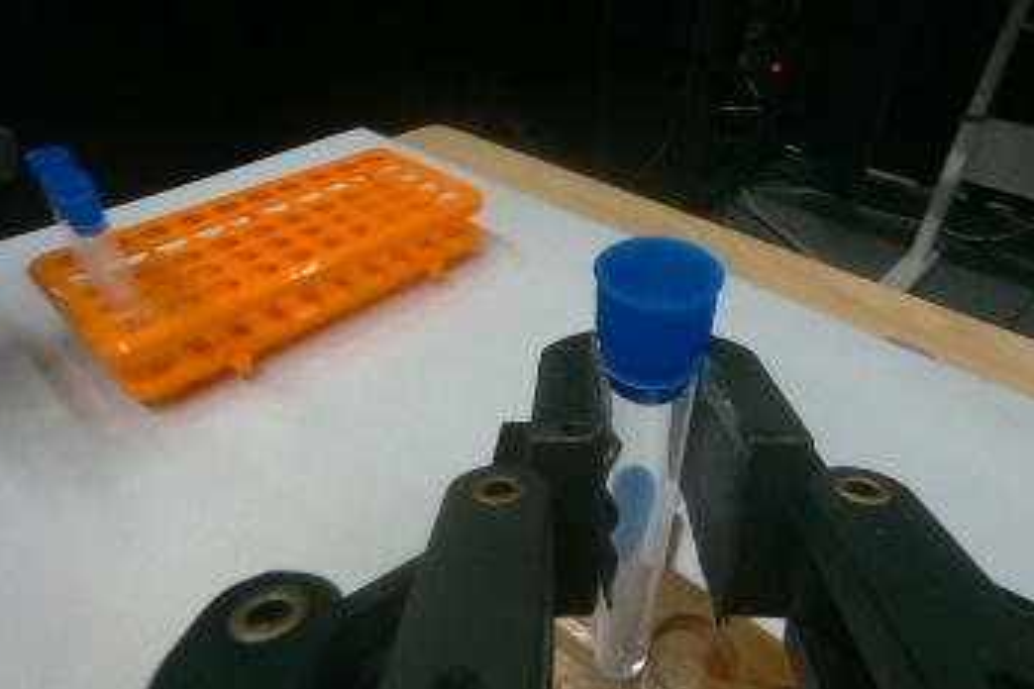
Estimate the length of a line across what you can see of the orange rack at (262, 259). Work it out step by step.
Actual span: about 23.5 cm
Opposite edges: (79, 334), (481, 205)
Apparent span = sqrt((481 - 79)^2 + (334 - 205)^2) = 422 px
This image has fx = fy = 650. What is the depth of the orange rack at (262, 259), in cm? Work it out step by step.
Distance = focal length * actual span / apparent span = 650 * 23.5 / 422 = 36.2 cm
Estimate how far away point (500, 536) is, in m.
0.062
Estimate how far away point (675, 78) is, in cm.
148.1
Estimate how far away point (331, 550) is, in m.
0.278
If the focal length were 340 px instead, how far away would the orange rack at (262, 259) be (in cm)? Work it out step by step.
Distance = focal length * actual span / apparent span = 340 * 23.5 / 422 = 18.9 cm
